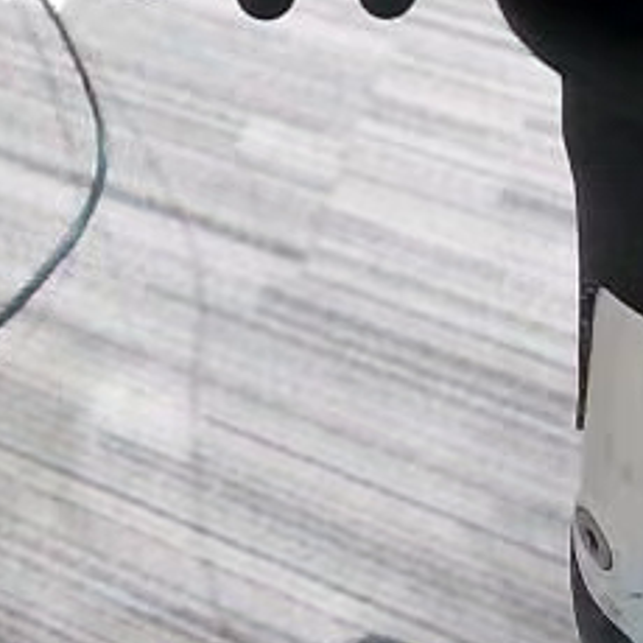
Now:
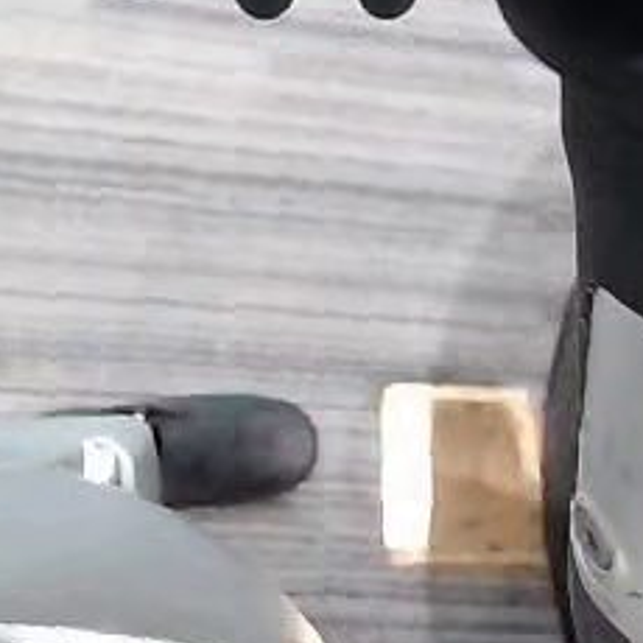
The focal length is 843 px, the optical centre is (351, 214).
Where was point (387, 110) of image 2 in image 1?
out of view
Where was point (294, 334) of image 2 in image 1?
out of view
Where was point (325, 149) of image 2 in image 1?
out of view
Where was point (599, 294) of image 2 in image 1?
on the gripper
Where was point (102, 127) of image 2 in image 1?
[491, 329]
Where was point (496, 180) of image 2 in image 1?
out of view
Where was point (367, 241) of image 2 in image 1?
out of view
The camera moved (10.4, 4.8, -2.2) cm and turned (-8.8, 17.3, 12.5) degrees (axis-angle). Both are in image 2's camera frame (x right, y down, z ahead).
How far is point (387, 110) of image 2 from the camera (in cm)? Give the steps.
Same point in image 1: out of view, so can't triangulate
Depth by eye: about 64.1 cm
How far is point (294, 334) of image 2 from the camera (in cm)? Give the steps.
Same point in image 1: out of view, so can't triangulate
Depth by eye: about 57.4 cm
